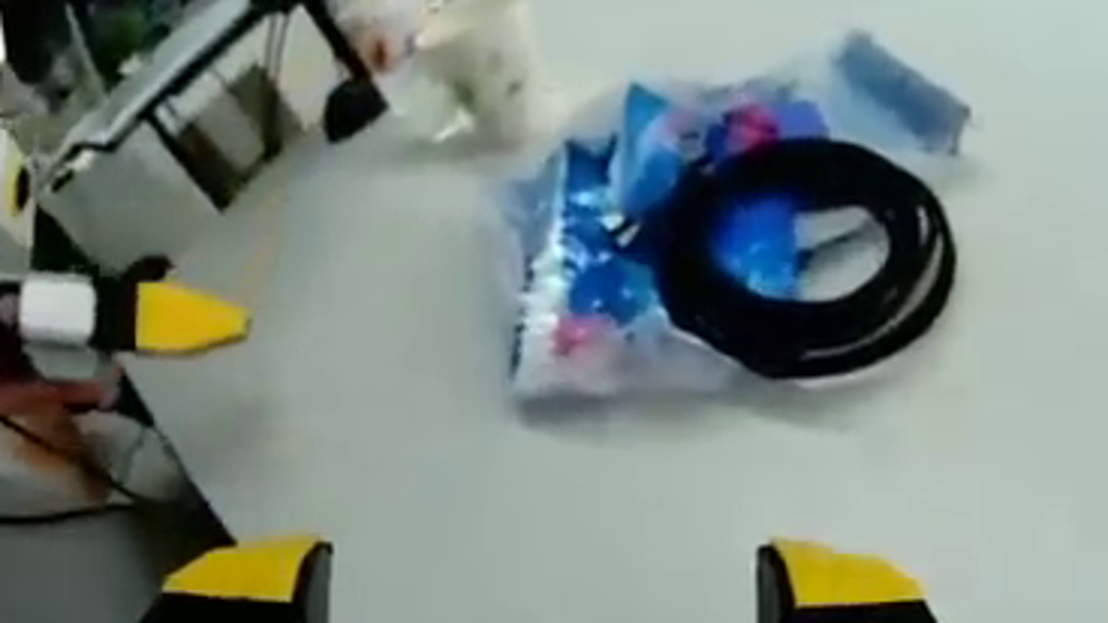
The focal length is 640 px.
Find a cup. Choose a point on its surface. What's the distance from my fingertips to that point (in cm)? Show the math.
Where the fingertips would meet: pixel (579, 506), depth ≈ 12.8 cm
Cup: pixel (480, 37), depth ≈ 34.1 cm
Ahead = object depth − fingertip depth = 34.1 − 12.8 = 21.3 cm
Right of the fingertips ≈ -3.7 cm
Down from the fingertips ≈ -17.1 cm
Total distance = √(ahead² + right² + down²) = √(21.3² + (-3.7)² + (-17.1)²) = 27.6 cm
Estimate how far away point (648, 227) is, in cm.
23.6
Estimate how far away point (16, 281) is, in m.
0.195
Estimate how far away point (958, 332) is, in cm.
17.6
